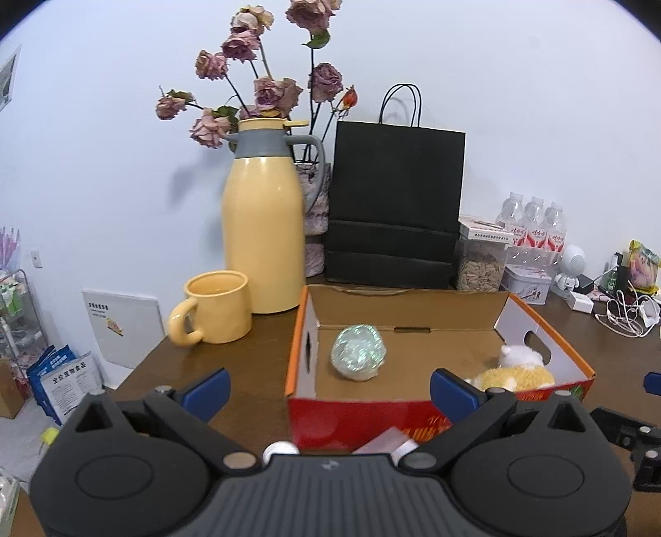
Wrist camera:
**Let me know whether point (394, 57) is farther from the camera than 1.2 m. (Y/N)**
N

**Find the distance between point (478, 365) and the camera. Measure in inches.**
15.0 in

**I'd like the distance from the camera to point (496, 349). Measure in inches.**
16.3 in

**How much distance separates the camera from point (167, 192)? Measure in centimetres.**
71.8 cm

